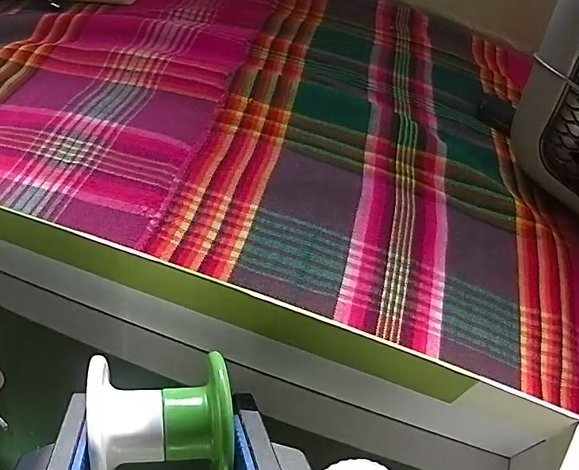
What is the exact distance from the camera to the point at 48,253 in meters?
0.120

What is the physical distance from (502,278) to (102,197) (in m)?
0.161

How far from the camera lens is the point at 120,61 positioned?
23.1 cm

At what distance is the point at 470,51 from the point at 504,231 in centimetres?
18.4

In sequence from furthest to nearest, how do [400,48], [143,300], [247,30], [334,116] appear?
[400,48], [247,30], [334,116], [143,300]

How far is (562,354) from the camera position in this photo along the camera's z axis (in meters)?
0.170

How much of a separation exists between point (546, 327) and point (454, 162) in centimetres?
9.0

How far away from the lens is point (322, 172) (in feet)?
0.664

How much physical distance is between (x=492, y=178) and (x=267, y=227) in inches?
4.98

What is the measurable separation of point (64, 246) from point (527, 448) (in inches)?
5.72

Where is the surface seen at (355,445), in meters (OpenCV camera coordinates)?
(0.021, 0.057, 0.128)

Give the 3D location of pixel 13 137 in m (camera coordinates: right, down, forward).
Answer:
(-0.115, -0.045, 0.182)

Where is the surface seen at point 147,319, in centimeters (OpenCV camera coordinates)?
(-3.9, 2.3, 12.9)

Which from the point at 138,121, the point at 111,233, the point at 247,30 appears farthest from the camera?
the point at 247,30

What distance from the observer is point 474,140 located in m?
0.249

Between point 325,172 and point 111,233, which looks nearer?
point 111,233

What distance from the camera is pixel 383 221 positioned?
191 millimetres

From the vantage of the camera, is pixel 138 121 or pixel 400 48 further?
pixel 400 48

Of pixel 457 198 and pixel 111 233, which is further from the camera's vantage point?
pixel 457 198

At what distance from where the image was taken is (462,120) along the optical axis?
0.853ft

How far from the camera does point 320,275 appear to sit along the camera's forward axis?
0.551ft

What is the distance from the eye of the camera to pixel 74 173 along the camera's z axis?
0.574 feet
